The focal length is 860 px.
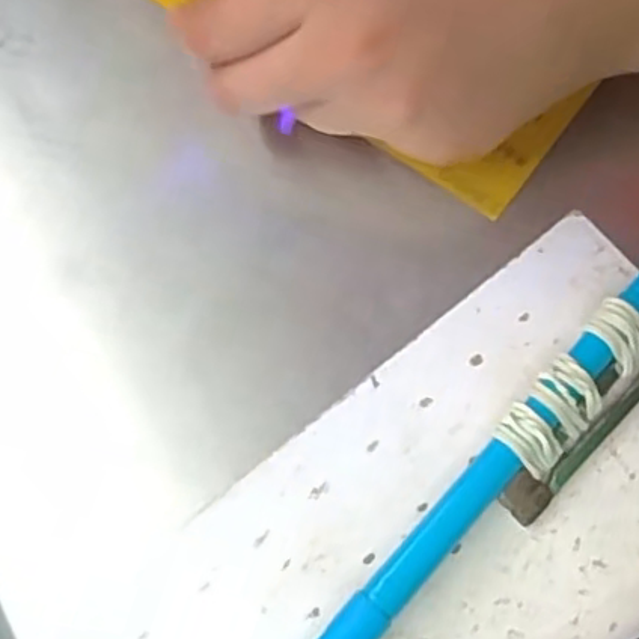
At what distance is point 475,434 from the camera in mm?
226

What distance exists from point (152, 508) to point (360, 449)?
5.5 cm

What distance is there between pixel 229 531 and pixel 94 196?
105 millimetres

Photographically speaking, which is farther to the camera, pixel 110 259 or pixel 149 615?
pixel 110 259

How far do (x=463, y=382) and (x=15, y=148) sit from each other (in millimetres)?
154

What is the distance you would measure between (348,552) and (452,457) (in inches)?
1.39

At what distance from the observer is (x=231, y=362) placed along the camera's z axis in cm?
24.2

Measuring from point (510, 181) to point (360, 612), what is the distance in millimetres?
124

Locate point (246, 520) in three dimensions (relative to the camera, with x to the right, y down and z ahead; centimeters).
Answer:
(-1.8, 5.1, 22.7)

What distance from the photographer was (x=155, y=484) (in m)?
0.233

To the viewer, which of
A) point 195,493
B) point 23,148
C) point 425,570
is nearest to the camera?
point 425,570

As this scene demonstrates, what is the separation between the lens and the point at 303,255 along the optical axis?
0.819 feet

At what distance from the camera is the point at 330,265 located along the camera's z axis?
0.248 metres

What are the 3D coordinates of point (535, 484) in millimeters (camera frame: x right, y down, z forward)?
(54, 41, 216)

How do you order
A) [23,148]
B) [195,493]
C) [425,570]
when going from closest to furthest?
[425,570], [195,493], [23,148]

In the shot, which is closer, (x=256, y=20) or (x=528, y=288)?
(x=256, y=20)

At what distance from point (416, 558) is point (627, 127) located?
0.466 feet

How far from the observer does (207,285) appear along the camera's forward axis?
0.816 ft

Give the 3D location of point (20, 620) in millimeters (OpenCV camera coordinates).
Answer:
(-72, 73, 226)

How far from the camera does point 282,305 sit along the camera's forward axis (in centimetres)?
24.5

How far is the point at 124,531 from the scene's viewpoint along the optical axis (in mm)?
230

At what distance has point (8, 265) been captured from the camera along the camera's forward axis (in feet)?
0.847

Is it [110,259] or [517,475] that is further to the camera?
[110,259]
